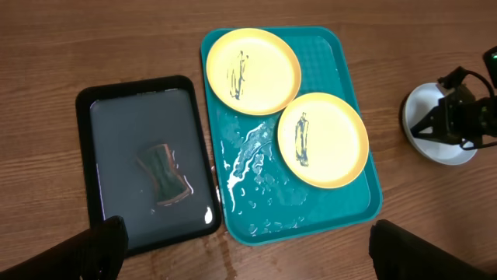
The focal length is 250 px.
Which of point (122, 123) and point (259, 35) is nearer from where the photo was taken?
point (122, 123)

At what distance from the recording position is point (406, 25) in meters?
0.624

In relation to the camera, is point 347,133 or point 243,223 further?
point 347,133

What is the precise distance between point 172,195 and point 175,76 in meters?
0.209

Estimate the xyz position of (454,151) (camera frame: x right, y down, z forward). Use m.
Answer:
(0.436, 0.024, 0.531)

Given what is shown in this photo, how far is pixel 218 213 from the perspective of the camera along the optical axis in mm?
425

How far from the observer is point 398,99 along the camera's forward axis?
1.846 ft

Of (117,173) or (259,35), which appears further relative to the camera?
(259,35)

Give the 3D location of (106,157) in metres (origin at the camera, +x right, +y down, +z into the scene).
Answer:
(-0.238, 0.028, 0.415)

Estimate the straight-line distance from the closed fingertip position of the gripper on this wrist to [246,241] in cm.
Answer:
34.8

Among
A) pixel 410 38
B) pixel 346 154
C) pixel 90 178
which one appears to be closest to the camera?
pixel 90 178

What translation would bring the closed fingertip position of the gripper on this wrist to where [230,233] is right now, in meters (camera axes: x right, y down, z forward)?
(-0.031, 0.118, 0.320)

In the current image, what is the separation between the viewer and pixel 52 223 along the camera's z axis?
1.250 ft

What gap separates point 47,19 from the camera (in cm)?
46.0

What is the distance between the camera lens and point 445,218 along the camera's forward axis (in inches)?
20.05

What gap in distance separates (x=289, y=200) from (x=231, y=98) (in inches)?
8.60

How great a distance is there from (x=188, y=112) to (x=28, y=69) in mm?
281

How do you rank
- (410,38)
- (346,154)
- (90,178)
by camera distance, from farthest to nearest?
(410,38), (346,154), (90,178)

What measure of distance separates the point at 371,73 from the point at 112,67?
536mm

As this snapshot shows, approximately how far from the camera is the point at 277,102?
1.629 ft

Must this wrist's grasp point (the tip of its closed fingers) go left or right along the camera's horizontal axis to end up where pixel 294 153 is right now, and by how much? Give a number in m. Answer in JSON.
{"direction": "right", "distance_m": 0.086}

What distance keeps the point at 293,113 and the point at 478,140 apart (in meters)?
0.324

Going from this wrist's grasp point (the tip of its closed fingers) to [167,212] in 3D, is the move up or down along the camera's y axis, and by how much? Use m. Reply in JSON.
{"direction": "down", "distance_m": 0.084}

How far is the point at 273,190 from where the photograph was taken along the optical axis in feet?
1.501

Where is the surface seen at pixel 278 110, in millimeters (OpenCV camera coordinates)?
(54, -58, 482)

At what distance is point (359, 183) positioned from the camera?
1.618 feet

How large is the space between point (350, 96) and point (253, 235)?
34.0 centimetres
